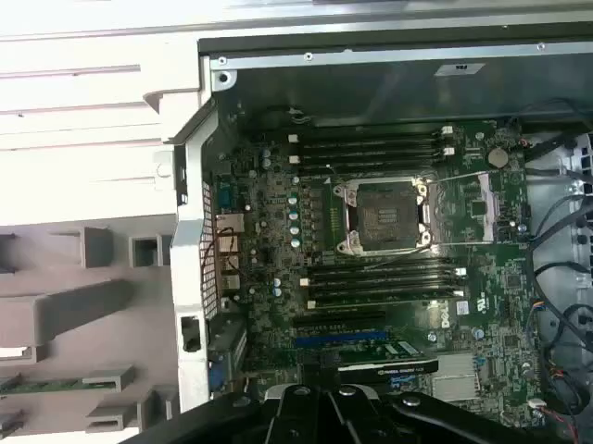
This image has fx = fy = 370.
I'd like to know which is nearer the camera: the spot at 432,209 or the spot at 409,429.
the spot at 409,429
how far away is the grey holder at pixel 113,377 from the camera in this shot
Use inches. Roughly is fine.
approximately 13 inches
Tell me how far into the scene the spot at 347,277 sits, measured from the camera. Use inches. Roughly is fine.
approximately 14 inches
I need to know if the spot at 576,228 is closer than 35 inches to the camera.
yes
